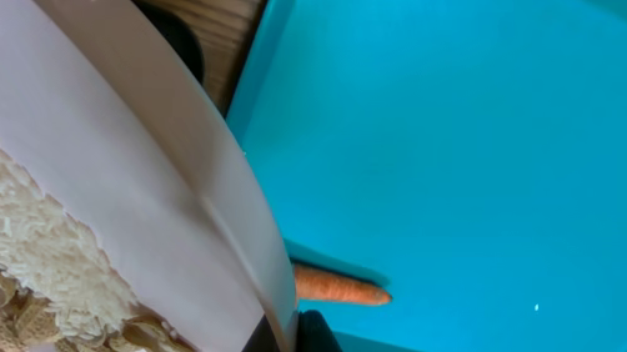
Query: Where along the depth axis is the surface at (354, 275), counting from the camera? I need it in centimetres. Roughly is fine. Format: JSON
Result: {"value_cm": 30}
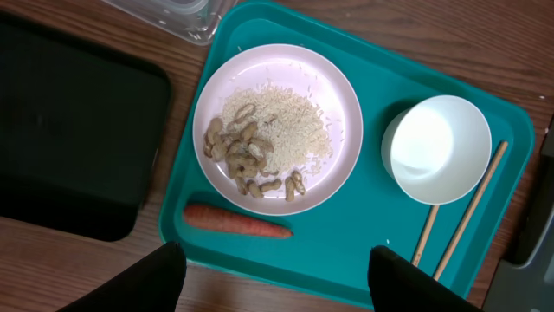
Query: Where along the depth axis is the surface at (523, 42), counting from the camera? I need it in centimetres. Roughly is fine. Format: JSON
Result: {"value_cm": 35}
